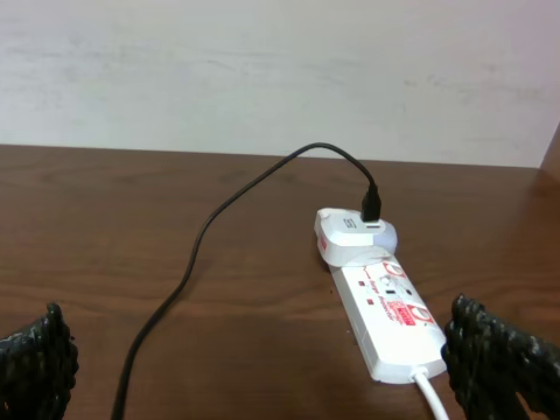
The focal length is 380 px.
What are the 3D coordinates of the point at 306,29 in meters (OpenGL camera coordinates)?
(0.036, 0.253, -0.532)

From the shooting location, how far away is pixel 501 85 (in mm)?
612

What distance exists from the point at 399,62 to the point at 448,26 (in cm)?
7.9

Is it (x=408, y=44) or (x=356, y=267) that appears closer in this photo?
(x=356, y=267)

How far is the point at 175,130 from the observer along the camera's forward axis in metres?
0.580

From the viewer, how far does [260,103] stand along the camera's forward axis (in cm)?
57.7

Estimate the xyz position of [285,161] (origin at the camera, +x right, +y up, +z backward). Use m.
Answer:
(0.007, 0.073, -0.575)

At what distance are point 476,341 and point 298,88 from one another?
530 millimetres

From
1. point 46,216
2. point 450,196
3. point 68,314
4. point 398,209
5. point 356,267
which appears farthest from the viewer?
point 450,196

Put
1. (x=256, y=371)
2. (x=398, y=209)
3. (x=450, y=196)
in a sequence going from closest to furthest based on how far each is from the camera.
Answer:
(x=256, y=371) → (x=398, y=209) → (x=450, y=196)

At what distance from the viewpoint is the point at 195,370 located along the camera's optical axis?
0.882ft

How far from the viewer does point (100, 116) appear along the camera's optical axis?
0.552 meters

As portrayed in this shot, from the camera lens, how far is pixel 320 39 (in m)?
0.541

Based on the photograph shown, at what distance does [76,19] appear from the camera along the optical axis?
484mm

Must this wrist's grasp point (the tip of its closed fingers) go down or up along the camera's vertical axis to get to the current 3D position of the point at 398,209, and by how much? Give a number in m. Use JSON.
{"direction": "up", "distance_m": 0.035}

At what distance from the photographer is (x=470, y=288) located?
15.24 inches

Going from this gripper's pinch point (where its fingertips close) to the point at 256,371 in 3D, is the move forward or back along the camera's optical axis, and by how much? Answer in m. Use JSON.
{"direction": "forward", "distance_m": 0.181}

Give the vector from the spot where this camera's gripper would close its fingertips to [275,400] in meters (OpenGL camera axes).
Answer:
(0.004, -0.095, -0.163)

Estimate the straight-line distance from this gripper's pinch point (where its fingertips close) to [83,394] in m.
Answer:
0.212

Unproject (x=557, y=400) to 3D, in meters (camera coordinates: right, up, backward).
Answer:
(0.046, -0.032, -0.067)

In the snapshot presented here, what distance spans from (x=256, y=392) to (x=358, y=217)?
7.13 inches

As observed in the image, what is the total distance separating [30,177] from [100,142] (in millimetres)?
125

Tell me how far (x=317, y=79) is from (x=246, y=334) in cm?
40.7

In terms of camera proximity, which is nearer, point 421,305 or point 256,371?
point 256,371

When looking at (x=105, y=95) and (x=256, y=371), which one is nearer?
(x=256, y=371)

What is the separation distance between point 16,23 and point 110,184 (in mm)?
252

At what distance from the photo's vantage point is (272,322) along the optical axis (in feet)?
1.040
